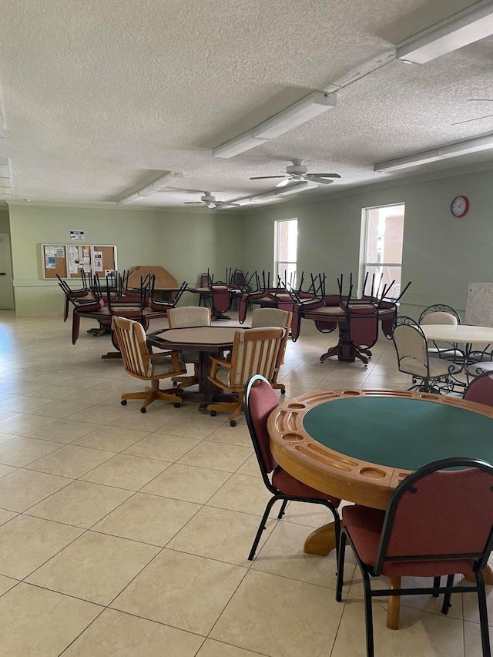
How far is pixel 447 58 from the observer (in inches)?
119

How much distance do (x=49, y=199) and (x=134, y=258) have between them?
241 cm

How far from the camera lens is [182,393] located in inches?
178

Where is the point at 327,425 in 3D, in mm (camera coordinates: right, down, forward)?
(361, 431, 2021)

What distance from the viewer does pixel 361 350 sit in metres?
6.24

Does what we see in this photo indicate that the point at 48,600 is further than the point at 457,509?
Yes

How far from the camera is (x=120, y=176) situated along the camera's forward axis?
758 cm

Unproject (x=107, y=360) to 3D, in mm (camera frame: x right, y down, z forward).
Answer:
(-1945, 442, 6367)

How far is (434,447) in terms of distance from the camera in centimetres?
178

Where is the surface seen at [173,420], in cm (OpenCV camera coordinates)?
(-64, 80, 399)

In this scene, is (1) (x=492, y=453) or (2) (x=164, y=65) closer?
(1) (x=492, y=453)

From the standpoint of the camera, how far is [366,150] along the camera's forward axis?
18.8 feet

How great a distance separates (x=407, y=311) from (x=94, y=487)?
6.40 m

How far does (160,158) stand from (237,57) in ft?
11.1

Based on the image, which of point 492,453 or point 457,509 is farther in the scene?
point 492,453

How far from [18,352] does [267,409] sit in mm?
5950

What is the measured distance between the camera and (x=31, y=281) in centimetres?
1098

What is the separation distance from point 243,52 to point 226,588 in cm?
304

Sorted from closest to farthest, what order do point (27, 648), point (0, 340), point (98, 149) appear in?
point (27, 648), point (98, 149), point (0, 340)

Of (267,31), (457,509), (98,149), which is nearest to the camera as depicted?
(457,509)

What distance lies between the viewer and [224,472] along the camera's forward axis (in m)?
2.99

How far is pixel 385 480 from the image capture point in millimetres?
1503

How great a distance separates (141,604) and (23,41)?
125 inches
